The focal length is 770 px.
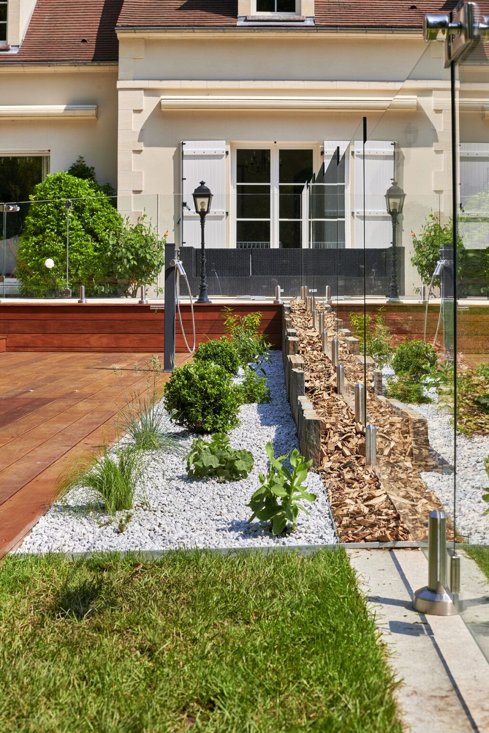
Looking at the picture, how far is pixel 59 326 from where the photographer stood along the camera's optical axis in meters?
10.9

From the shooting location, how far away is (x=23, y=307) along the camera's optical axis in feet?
36.1

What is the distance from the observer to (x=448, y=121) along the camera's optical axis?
230 centimetres

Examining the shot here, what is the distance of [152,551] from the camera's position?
297cm

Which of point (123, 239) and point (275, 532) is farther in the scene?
point (123, 239)

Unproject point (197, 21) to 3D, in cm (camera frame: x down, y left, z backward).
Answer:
(-660, 89, -1470)

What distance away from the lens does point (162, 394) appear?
20.9ft

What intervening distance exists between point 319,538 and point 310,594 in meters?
0.68

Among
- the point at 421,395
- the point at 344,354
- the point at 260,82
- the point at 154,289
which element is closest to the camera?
the point at 421,395

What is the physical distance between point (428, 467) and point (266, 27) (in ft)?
44.9

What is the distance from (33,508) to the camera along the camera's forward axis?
350 cm

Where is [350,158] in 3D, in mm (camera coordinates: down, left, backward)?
(-1353, -688, -5004)

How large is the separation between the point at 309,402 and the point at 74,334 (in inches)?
277

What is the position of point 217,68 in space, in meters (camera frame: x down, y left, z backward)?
(-5.73, 0.53, -14.79)

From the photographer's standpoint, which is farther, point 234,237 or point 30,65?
point 30,65

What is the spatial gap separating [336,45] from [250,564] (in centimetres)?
1395

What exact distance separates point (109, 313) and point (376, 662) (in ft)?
30.2

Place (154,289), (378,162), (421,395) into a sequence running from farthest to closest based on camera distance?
(154,289), (378,162), (421,395)

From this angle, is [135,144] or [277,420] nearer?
[277,420]

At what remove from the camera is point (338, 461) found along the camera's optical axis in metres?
4.06

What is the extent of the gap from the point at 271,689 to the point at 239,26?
47.8 feet

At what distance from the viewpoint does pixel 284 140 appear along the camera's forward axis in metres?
14.9

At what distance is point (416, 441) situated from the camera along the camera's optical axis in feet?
9.35
